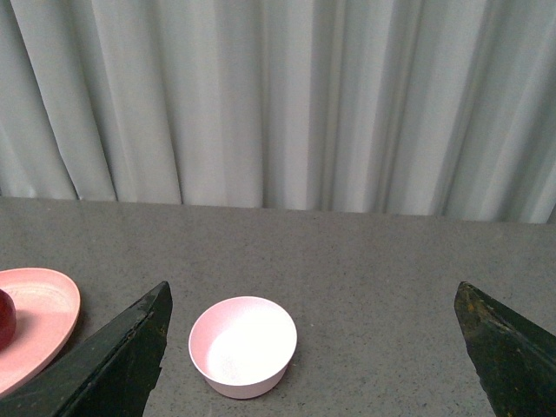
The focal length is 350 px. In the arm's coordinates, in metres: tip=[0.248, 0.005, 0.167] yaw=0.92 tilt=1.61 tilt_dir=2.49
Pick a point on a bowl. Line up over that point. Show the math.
Bowl: pixel (244, 347)
Where the gripper would land: below the picture
Offset right in the picture ≈ -0.055 m
Offset up in the picture ≈ 0.223 m
Picture right, in the arm's axes = (cos(yaw), sin(yaw)) = (cos(0.92), sin(0.92)) = (0.606, 0.796)
Picture up, in the arm's axes = (-sin(yaw), cos(yaw)) = (-0.796, 0.606)
Move = offset right × picture right + offset up × picture up = -0.055 × (0.606, 0.796) + 0.223 × (-0.796, 0.606) = (-0.211, 0.091) m
New position = tip + move = (0.248, 0.005) + (-0.211, 0.091) = (0.037, 0.096) m
Length of the move = √((-0.211)² + 0.091²) = 0.230 m
Lined up before moving (within 0.02 m)? 0.230 ≥ 0.02, so no
